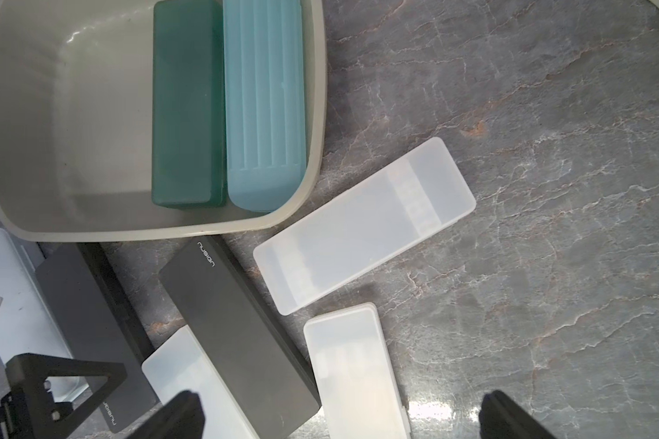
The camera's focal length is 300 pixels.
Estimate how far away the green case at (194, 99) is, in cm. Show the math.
True size ≈ 7.2 cm
Opposite edges: (153, 99), (224, 99)
Size in pixels = 224 - 153 = 71 px
Depth = focal length * true size / size in pixels = 300 * 7.2 / 71 = 30.4 cm
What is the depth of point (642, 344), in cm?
23.9
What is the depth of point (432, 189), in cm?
24.7
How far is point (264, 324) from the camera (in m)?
0.276
